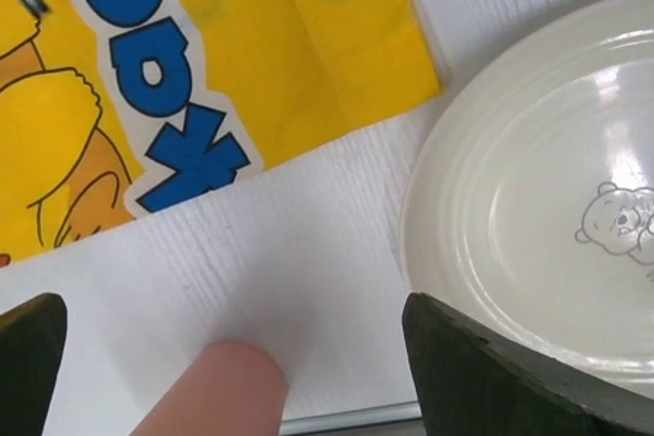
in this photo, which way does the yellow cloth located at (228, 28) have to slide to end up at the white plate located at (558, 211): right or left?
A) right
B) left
A) right
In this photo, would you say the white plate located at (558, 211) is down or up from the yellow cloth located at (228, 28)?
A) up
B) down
B) down
